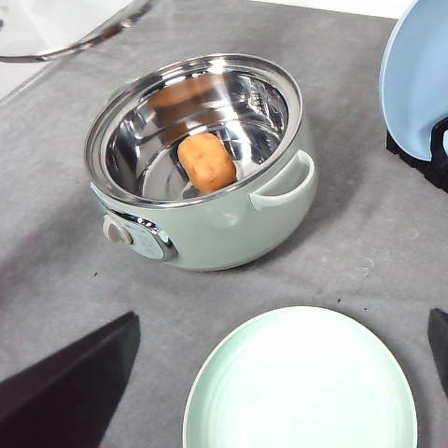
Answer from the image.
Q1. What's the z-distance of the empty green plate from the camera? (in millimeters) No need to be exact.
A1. 396 mm

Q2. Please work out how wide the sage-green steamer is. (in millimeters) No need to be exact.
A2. 223 mm

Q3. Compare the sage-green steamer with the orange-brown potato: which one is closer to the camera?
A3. the sage-green steamer

